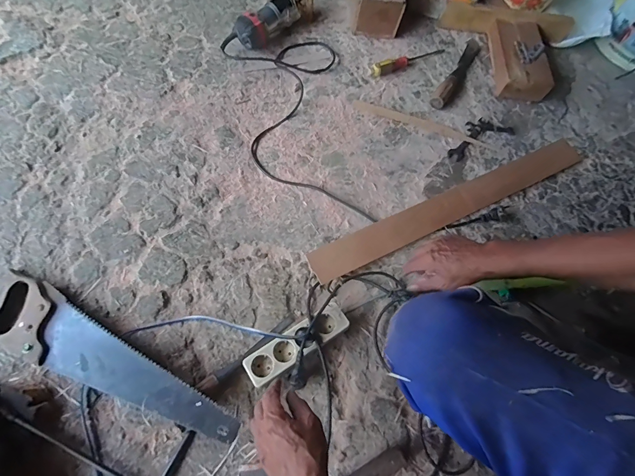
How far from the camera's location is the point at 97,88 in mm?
835

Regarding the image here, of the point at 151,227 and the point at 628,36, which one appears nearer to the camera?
the point at 151,227

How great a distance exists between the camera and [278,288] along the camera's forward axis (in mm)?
696

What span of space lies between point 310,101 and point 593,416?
31.86 inches

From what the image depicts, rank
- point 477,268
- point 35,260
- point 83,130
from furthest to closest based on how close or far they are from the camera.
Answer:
1. point 83,130
2. point 35,260
3. point 477,268

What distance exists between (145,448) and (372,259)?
527 millimetres

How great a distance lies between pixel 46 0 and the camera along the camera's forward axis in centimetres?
92.8

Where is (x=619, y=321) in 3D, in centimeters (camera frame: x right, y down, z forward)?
(61.0, 16.8, 69.3)

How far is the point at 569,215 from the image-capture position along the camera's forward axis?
0.800 meters

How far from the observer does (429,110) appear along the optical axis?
879mm

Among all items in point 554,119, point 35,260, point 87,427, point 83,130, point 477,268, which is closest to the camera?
point 477,268

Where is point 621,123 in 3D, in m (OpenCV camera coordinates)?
(0.822, -0.310, 0.927)

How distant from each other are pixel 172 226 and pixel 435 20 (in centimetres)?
94.1

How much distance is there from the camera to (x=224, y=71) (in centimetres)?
89.7

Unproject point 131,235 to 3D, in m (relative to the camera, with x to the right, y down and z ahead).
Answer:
(-0.384, -0.005, 0.707)

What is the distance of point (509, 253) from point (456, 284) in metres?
0.091

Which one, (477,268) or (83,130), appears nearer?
(477,268)

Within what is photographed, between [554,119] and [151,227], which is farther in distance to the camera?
[554,119]

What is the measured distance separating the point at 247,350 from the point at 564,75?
111.5 cm

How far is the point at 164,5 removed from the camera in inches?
37.68

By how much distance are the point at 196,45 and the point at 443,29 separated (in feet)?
2.312

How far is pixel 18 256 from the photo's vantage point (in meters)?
0.670

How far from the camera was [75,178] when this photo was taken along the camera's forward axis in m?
0.751
